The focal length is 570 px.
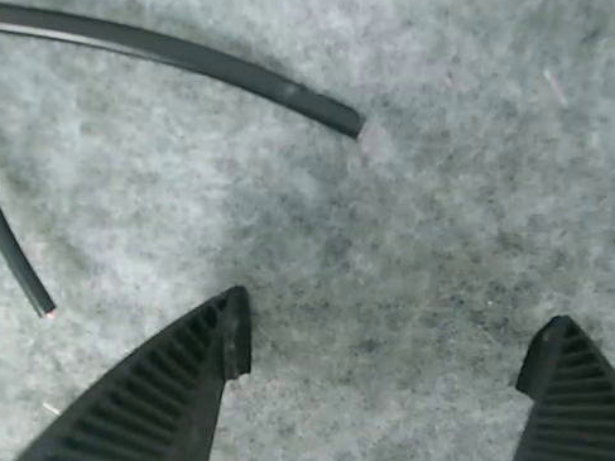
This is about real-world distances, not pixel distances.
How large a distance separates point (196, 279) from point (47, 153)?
3.9 centimetres

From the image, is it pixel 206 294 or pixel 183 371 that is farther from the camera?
pixel 206 294

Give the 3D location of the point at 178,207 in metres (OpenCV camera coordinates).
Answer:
(-0.026, -0.005, 0.116)

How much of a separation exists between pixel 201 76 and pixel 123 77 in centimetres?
1.5

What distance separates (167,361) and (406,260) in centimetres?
5.3

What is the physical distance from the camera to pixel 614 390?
9.7 cm

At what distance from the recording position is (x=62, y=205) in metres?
0.12

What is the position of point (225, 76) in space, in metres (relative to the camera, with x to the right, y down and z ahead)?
(-0.015, -0.029, 0.106)

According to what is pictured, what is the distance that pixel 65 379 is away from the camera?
0.406ft

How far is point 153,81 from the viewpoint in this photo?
0.359 feet

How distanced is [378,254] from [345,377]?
0.03 m

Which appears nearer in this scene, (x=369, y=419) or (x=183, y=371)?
(x=183, y=371)

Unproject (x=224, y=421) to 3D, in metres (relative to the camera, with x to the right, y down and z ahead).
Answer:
(-0.019, 0.042, 0.128)

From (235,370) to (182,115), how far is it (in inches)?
2.01

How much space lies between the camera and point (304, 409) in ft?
0.42

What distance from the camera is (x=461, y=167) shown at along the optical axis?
116 millimetres

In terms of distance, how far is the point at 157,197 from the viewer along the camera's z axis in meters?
0.12

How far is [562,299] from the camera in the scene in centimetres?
12.4

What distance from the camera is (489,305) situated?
0.12 metres
